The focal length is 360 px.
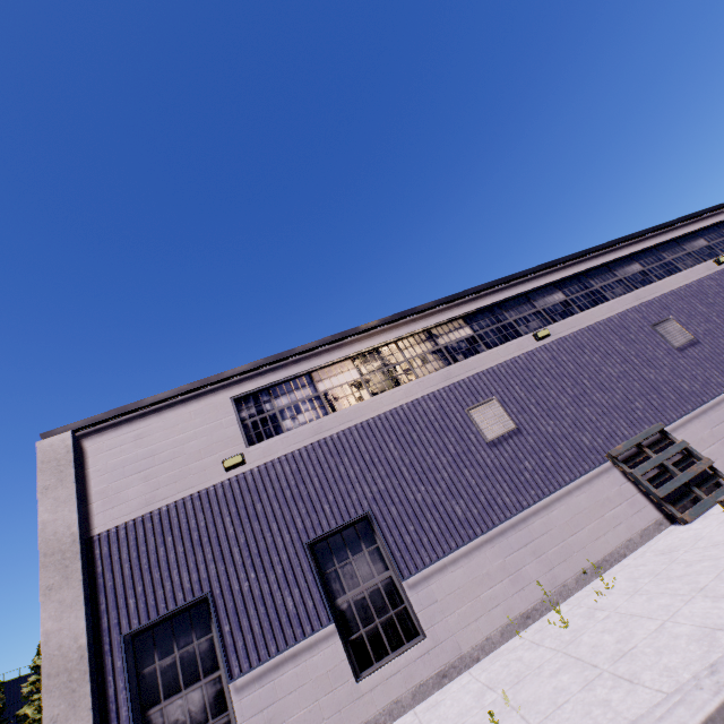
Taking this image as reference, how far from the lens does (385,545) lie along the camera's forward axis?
7688 millimetres

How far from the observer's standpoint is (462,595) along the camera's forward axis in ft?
23.9

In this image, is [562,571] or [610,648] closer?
[610,648]

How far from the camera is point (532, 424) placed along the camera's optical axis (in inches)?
373

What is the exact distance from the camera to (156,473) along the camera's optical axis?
8180mm

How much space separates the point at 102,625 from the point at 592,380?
501 inches

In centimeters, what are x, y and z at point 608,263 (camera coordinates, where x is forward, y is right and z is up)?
(1338, 909, 366)

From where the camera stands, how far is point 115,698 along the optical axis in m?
6.14

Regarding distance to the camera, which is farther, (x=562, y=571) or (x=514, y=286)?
(x=514, y=286)

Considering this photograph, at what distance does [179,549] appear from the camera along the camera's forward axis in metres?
7.40

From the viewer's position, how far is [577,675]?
459 centimetres

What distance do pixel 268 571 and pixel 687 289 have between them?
16.0m

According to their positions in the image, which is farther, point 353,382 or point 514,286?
point 514,286

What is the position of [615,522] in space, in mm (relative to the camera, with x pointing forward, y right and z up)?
(8281, 5810, -3662)

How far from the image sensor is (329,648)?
6699mm

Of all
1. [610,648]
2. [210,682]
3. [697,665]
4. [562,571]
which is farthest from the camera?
[562,571]

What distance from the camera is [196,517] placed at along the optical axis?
7.74 metres

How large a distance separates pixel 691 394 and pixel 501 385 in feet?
18.2

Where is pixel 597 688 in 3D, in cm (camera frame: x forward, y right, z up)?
(413, 269, -372)

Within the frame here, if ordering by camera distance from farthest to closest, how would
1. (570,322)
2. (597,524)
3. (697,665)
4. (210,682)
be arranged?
(570,322) > (597,524) > (210,682) > (697,665)

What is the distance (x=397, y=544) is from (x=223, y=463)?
4.26 metres

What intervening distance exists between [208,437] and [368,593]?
16.3 ft

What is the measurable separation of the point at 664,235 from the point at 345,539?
54.5 feet
